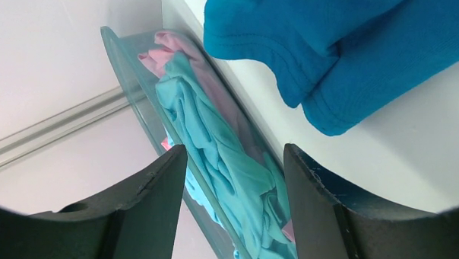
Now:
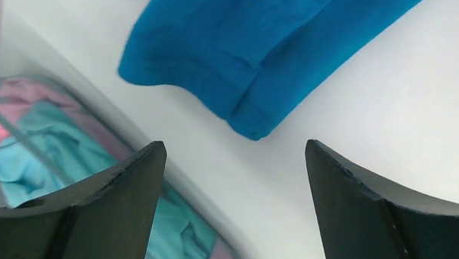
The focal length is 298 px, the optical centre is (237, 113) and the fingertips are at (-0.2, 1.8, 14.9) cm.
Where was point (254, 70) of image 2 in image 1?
[324, 60]
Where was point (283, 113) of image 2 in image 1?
[358, 116]
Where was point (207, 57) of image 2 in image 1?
[286, 36]
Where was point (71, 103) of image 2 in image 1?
[198, 57]
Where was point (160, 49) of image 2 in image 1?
[234, 27]
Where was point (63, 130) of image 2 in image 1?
[187, 81]
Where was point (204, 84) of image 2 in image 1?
[282, 64]
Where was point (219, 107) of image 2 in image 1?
[288, 92]
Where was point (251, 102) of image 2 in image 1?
[322, 95]
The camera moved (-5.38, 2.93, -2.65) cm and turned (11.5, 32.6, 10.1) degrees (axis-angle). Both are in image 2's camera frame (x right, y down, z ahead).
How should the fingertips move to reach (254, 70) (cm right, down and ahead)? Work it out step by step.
In image 1: (324, 60)
Lens distortion: small
Corrected for the turn = (324, 60) rotated by (-11.5, -32.6, -10.1) degrees = (145, 123)
Parallax in x = 145 - 254 = -109 px
Pixels from centre = 145 - 237 = -92 px
Depth = (focal length · move right - pixels from centre · move ahead) / parallax = (298 · (-5.38) - (-92) · (-2.65)) / (-109) = (-1603.24 - 243.8) / (-109) = -1847.04 / (-109) = 16.9 cm
Right of the camera = (x - centre x) · depth / focal length = (254 - 237) · 16.9 / 298 = 1.0 cm
Down from the camera = (y - centre y) · depth / focal length = (70 - 113) · 16.9 / 298 = -2.4 cm
From the fingertips = (right, down, depth) - fingertips = (1.0, -2.4, 16.9) - (-0.2, 1.8, 14.9) = (1.2, -4.2, 2.0) cm
If I closed now, would that point be between the fingertips? no
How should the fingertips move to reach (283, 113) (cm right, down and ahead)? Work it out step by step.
In image 1: (358, 116)
Lens distortion: small
Corrected for the turn = (358, 116) rotated by (-11.5, -32.6, -10.1) degrees = (187, 170)
Parallax in x = 187 - 283 = -96 px
Pixels from centre = 187 - 237 = -50 px
Depth = (focal length · move right - pixels from centre · move ahead) / parallax = (298 · (-5.38) - (-50) · (-2.65)) / (-96) = (-1603.24 - 132.5) / (-96) = -1735.74 / (-96) = 18.1 cm
Right of the camera = (x - centre x) · depth / focal length = (283 - 237) · 18.1 / 298 = 2.8 cm
Down from the camera = (y - centre y) · depth / focal length = (113 - 113) · 18.1 / 298 = 0.0 cm
From the fingertips = (right, down, depth) - fingertips = (2.8, 0.0, 18.1) - (-0.2, 1.8, 14.9) = (3.0, -1.8, 3.2) cm
If I closed now, would that point be between the fingertips? no
